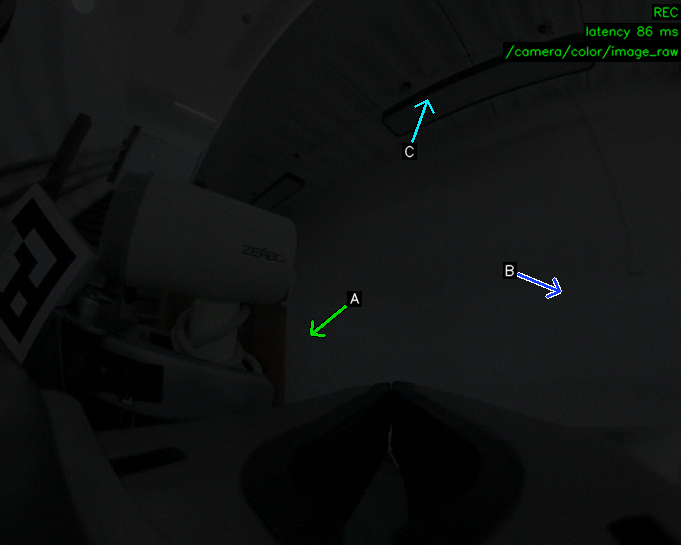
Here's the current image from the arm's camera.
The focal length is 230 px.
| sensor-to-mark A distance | 2.64 metres |
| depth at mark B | 0.91 metres |
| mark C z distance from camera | 1.05 metres |
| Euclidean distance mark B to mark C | 1.34 metres |
